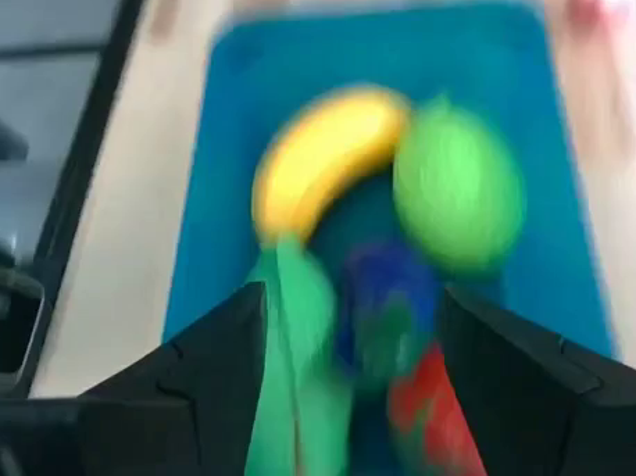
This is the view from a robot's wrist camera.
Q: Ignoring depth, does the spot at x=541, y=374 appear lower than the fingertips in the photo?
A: Yes.
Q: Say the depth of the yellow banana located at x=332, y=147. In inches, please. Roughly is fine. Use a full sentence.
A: The camera sees the yellow banana located at x=332, y=147 at a depth of 7 inches.
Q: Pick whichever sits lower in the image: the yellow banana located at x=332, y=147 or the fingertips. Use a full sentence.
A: In the image, the fingertips appear lower than the yellow banana located at x=332, y=147.
